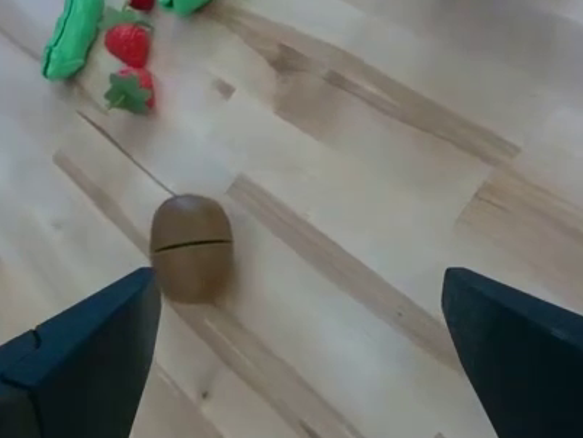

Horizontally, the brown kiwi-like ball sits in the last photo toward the left.
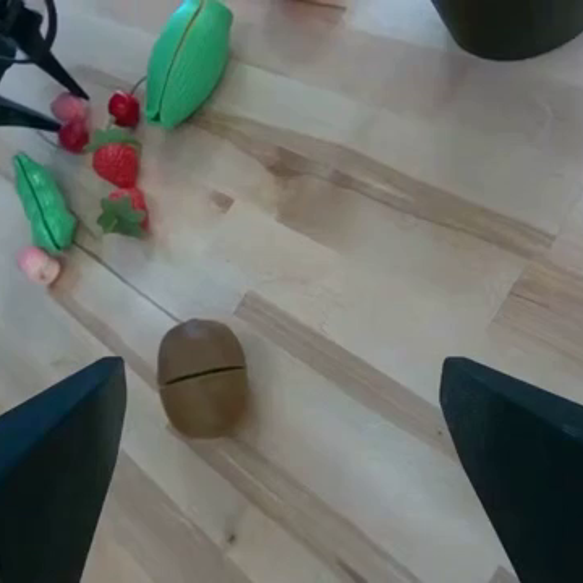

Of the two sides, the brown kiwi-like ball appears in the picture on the left.
